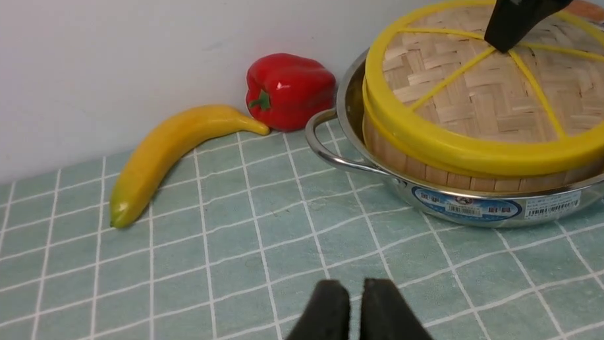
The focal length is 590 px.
Distance between point [307, 321] and point [566, 20] please
Options: 27cm | 50cm
=> 50cm
Measure the straight-line distance from point [336, 38] to point [557, 207].
Options: 146cm | 67cm | 317cm | 31cm
=> 31cm
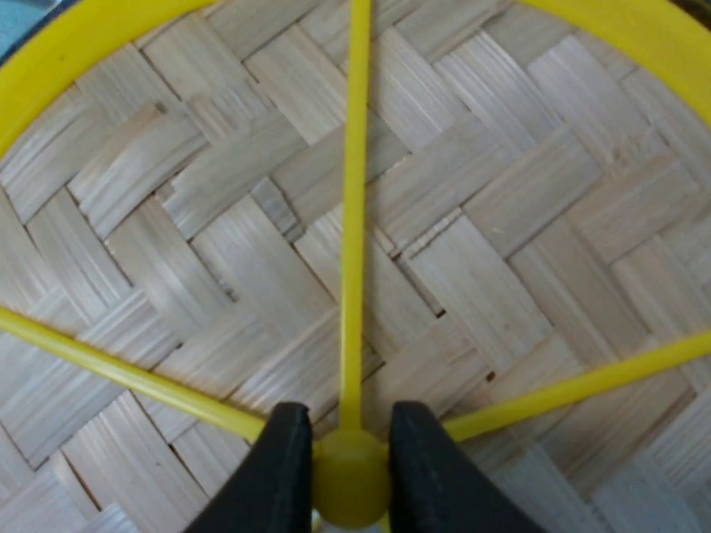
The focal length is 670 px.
Distance between point [475, 27] and point [357, 512] please
Options: 20cm | 9cm
=> 9cm
Measure the straight-line distance from the yellow knob at [349, 474] to point [78, 102].
Options: 6cm | 9cm
=> 9cm
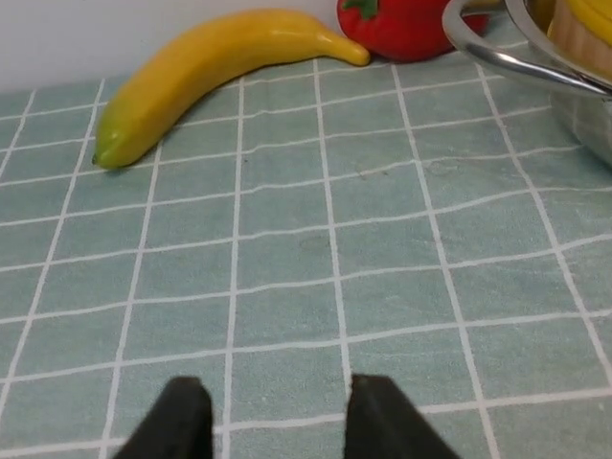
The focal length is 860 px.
Distance between point [524, 209] and point [217, 242] please
Options: 15cm | 7cm | 3cm | 31cm
=> 15cm
Measure the straight-line distance from point [337, 296] to point [223, 292].
Options: 3cm | 5cm
=> 5cm
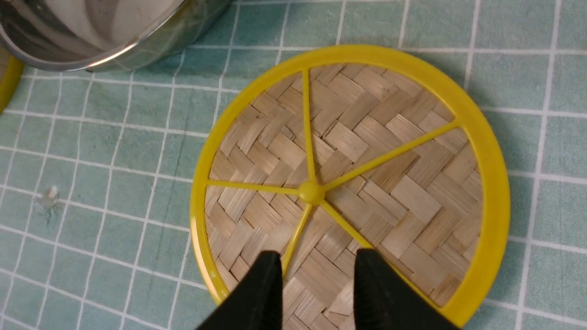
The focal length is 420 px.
Distance between point [450, 15] and the lid at [412, 196] please
Options: 3cm | 28cm | 13cm | 6cm
=> 13cm
Measure the straight-line distance from point [331, 136] to point [504, 228].
Options: 16cm | 8cm | 11cm
=> 11cm
